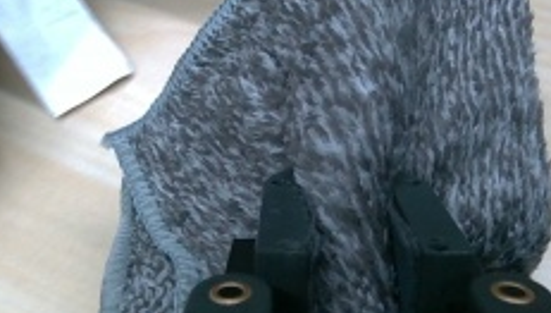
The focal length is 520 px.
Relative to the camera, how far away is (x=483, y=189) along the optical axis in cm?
10.4

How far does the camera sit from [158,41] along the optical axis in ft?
0.749

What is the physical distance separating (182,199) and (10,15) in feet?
0.419

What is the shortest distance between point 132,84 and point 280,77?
11.2cm

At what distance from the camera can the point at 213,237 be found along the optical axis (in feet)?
0.389

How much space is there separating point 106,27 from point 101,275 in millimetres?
116

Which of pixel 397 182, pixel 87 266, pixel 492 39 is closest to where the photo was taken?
pixel 397 182

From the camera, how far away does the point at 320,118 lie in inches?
3.97

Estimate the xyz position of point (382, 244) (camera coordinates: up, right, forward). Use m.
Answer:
(-0.015, 0.019, 0.090)

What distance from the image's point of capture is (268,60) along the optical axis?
4.94 inches

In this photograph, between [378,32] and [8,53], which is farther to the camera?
[8,53]

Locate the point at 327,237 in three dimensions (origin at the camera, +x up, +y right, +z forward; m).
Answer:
(-0.014, 0.009, 0.090)

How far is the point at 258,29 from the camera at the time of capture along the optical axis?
5.23 inches

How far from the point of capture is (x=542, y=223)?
10.3 cm

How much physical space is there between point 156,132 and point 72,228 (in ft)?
0.202

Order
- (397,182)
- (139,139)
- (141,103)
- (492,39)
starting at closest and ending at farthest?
(397,182)
(492,39)
(139,139)
(141,103)

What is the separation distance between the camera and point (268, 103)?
122mm

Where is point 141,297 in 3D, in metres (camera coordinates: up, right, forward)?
(-0.034, -0.032, 0.126)

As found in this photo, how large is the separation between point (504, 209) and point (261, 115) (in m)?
0.057

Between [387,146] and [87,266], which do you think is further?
[87,266]

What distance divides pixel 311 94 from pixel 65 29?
0.146 metres

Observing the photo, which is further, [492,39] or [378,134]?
[492,39]

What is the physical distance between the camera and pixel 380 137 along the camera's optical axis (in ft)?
0.315
